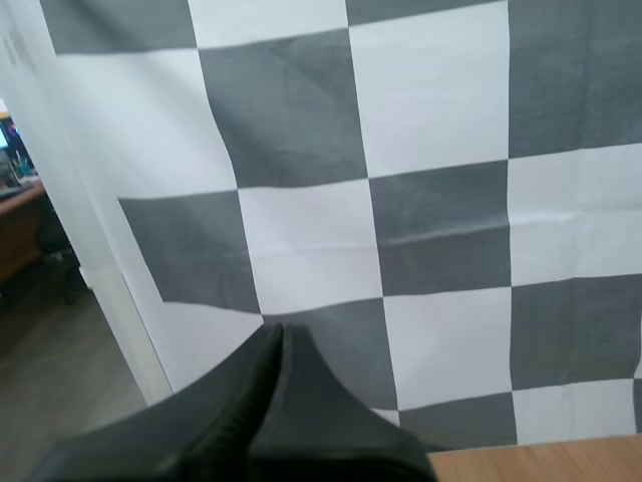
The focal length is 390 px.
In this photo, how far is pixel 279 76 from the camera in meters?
0.421

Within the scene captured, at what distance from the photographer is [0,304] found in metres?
2.949

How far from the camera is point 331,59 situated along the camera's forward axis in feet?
1.353

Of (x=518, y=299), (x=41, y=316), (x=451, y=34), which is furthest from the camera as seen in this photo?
(x=41, y=316)

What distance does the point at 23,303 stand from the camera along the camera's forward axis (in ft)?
9.537

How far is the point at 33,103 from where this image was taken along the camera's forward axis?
428mm

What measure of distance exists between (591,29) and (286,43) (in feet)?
1.003

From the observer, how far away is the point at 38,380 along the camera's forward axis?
2.082 m

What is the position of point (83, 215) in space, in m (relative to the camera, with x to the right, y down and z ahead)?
(-0.305, -0.031, 0.483)

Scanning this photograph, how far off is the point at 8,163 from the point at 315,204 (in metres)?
3.905

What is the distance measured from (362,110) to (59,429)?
207.7 cm

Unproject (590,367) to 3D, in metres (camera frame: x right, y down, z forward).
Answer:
(0.349, 0.169, 0.514)

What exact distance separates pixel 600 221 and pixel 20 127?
26.22 inches

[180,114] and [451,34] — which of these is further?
[180,114]

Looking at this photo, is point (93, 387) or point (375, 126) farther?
point (93, 387)

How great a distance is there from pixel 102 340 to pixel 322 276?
7.621 feet

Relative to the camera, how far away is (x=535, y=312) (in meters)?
0.495

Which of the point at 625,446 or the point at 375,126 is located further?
the point at 625,446

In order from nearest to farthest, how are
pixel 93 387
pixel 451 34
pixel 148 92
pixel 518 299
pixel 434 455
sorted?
pixel 451 34 → pixel 148 92 → pixel 518 299 → pixel 434 455 → pixel 93 387

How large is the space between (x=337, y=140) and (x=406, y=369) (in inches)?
12.35

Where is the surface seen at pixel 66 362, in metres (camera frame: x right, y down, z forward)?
(-1.475, 0.688, 2.178)

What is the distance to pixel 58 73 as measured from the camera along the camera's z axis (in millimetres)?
426

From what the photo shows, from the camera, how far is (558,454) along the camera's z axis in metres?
0.514
